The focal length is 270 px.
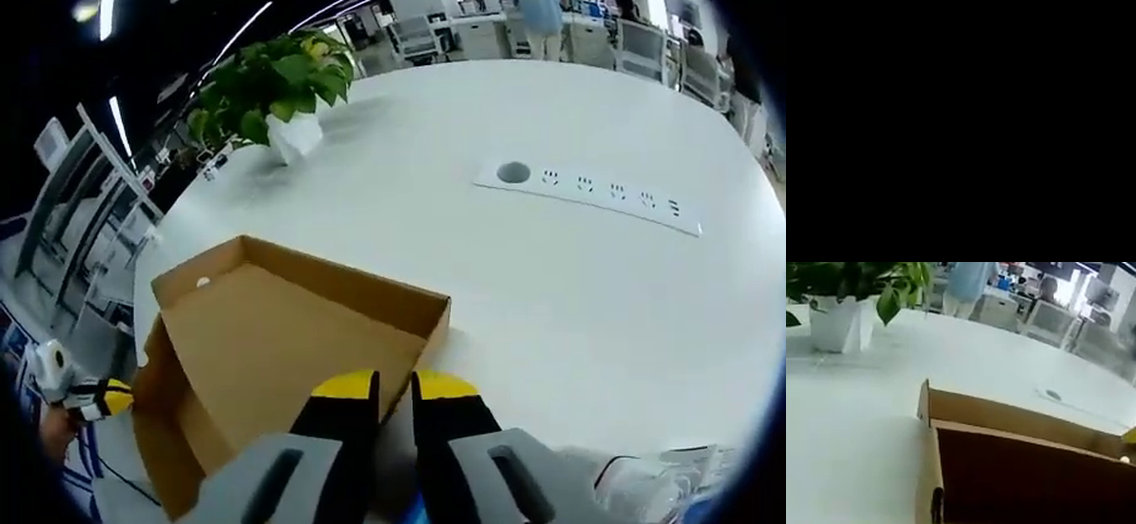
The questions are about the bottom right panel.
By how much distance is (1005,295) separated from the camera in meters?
3.082

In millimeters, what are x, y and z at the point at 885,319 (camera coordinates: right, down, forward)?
(-124, -135, 450)

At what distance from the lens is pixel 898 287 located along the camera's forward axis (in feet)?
1.621

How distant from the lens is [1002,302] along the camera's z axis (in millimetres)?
2888

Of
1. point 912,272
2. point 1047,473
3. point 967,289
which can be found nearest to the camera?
point 1047,473

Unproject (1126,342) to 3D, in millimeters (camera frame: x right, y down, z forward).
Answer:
(2072, -826, 3018)

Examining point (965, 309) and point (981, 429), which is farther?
point (965, 309)

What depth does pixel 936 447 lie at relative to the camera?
180 mm

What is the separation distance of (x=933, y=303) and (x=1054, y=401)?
2.664m

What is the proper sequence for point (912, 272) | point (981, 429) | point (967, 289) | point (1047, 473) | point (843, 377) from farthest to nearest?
point (967, 289), point (912, 272), point (843, 377), point (981, 429), point (1047, 473)

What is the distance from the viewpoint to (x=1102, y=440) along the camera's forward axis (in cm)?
40.3

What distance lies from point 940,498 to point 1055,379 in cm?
64.1

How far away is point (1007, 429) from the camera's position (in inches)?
15.21

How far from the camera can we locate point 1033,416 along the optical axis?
39.0 cm

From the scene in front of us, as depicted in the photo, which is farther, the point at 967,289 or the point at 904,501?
the point at 967,289

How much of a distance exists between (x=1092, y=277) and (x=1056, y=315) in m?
1.256

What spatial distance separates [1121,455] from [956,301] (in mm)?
2574

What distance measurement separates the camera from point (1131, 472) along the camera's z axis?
0.251 m

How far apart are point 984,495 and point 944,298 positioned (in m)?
2.736

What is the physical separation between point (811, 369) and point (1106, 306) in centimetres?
378.3

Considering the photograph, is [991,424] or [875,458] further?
[991,424]

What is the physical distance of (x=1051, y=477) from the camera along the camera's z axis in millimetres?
237

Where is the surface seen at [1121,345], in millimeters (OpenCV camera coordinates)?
(1936, -754, 2941)
